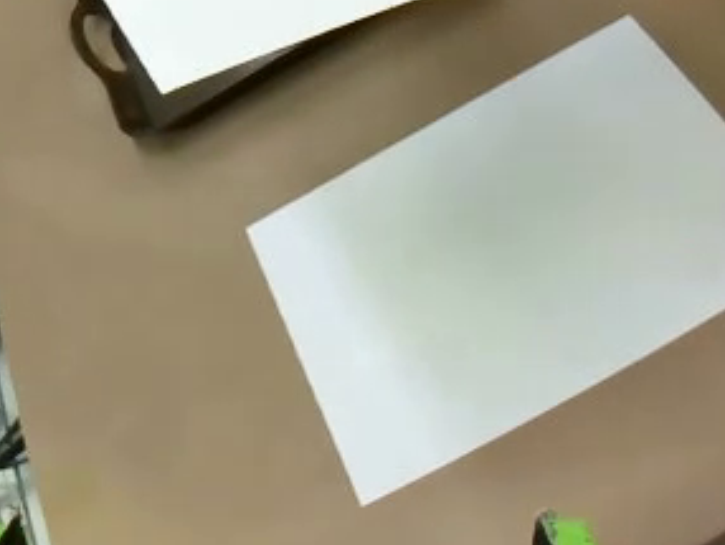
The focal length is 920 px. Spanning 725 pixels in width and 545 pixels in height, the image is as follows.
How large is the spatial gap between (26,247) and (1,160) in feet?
0.348

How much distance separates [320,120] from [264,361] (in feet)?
0.586

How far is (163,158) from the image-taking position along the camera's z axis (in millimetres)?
662

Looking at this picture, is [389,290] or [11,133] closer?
[389,290]

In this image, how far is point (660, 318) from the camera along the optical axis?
0.486 metres

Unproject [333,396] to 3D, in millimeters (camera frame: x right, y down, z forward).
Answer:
(-16, 72, 528)

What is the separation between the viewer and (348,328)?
546mm

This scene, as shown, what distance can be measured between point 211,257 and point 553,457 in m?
0.265

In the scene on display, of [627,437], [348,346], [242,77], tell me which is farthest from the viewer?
[242,77]

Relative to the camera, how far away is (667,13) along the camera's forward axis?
22.69 inches

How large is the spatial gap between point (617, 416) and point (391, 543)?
0.451 feet

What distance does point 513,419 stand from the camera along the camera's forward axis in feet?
1.601

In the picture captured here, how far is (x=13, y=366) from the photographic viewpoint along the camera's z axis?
24.34 inches

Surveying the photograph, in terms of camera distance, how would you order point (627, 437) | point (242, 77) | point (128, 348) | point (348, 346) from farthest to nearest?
point (242, 77), point (128, 348), point (348, 346), point (627, 437)

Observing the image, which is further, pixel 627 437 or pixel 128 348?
pixel 128 348

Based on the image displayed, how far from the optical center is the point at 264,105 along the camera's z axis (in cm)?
65.2

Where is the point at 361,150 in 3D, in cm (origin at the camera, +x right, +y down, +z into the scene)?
(0.0, -8.1, 60.6)

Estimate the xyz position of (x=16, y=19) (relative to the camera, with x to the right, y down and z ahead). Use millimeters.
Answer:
(-330, -246, 816)

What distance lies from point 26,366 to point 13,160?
198 millimetres

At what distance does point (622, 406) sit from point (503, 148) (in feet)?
0.607

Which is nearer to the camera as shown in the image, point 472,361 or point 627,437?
point 627,437

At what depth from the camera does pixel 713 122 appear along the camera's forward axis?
1.734 feet

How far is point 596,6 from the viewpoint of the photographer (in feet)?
1.961
